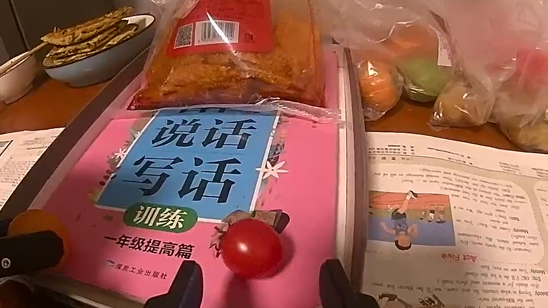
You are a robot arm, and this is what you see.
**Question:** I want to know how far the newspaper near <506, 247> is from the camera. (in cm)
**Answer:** 16

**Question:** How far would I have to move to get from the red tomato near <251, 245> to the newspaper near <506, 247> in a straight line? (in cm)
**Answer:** 16

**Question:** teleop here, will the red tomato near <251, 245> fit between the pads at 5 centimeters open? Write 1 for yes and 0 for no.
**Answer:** 1

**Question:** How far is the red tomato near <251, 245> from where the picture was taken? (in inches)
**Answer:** 6

